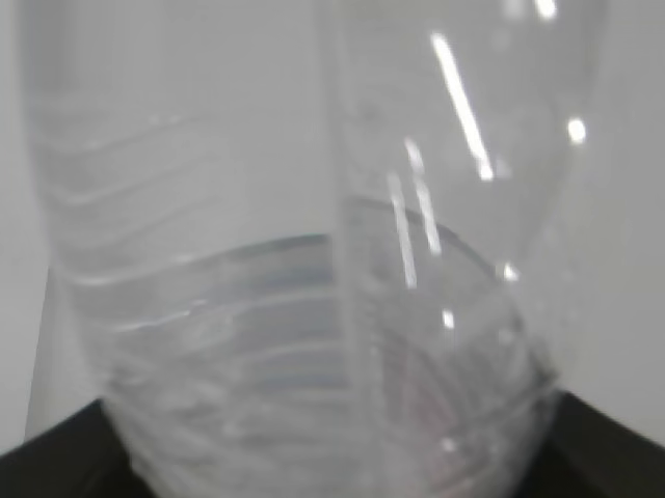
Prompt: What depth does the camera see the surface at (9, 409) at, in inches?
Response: 14.2 in

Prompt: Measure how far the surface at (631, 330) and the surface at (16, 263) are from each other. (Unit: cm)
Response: 43.0 cm

